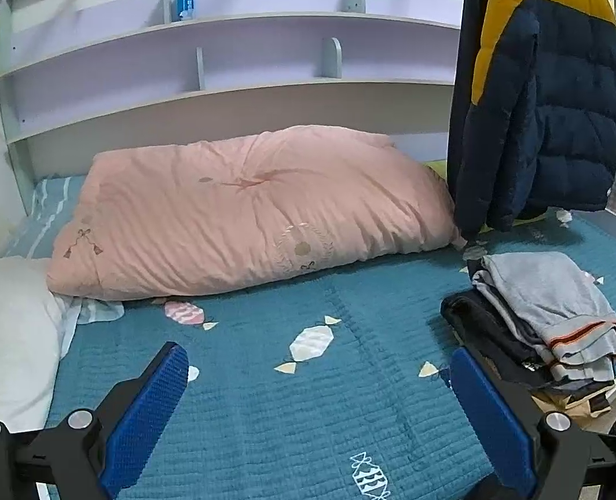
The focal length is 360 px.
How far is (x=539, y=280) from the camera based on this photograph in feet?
1.980

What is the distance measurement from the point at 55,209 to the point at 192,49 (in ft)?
2.555

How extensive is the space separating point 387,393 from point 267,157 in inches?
27.24

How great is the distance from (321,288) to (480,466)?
529 mm

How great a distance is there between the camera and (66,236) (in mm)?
758

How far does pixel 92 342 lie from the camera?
2.136ft

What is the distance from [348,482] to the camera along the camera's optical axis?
0.448 metres

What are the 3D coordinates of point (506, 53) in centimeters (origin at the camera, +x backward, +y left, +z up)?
(-57.8, -41.4, 41.7)

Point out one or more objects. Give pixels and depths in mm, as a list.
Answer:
- teal bedspread (261,426): 535 mm
- pink folded quilt (250,206): 838 mm

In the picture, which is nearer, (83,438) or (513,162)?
(83,438)

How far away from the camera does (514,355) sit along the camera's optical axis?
0.524m

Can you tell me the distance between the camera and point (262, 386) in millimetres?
606

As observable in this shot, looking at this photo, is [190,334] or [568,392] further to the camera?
[190,334]

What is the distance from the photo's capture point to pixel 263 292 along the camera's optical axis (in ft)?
2.722

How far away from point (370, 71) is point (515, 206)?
840 millimetres

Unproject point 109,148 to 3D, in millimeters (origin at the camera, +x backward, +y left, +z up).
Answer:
(-1151, 751, 381)

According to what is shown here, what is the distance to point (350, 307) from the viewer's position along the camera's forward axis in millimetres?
779

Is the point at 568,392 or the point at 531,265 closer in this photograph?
the point at 568,392
